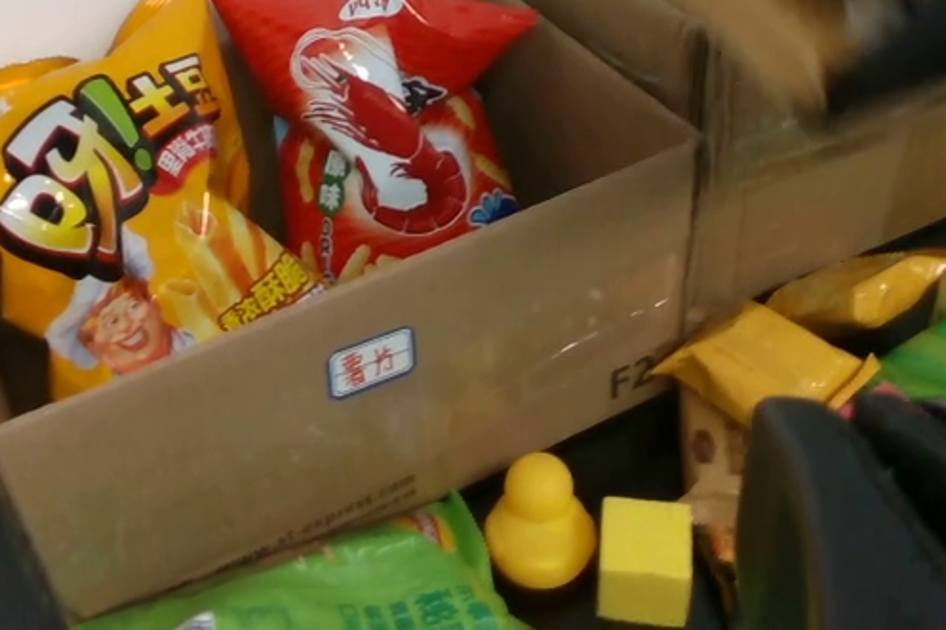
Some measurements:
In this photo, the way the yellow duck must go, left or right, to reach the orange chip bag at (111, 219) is left.
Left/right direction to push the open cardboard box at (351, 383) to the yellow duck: right.
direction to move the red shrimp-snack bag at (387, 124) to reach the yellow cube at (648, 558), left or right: right
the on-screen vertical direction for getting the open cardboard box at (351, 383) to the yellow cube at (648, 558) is down
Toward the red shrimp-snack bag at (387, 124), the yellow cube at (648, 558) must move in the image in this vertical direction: up.
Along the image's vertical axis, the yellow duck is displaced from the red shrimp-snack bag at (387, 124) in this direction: down.
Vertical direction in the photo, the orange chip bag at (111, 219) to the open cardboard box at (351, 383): down.
